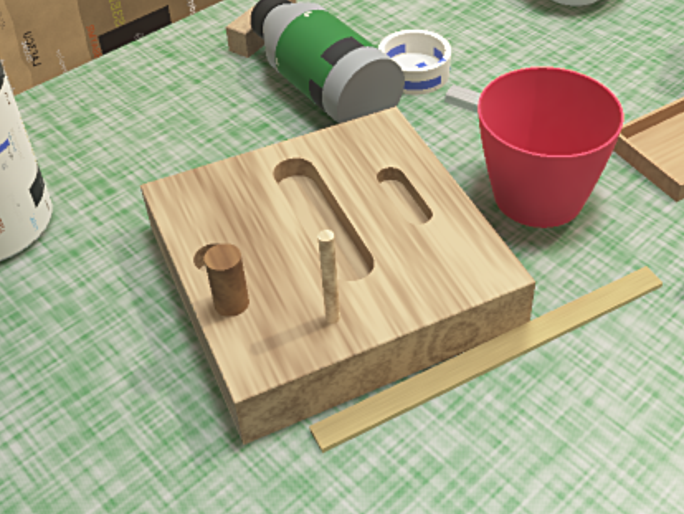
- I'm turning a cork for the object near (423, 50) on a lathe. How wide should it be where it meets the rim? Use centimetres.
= 3.9
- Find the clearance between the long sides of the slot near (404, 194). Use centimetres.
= 1.5
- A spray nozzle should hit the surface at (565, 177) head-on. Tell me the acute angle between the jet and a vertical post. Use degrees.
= 80
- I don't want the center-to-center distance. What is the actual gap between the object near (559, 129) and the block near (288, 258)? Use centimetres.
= 2.0
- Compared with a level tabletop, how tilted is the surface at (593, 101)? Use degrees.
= 82
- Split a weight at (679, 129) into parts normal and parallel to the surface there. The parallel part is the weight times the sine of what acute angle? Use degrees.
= 0
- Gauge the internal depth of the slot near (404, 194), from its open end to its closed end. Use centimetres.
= 0.9
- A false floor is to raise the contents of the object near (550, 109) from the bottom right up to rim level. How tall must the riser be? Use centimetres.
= 5.8
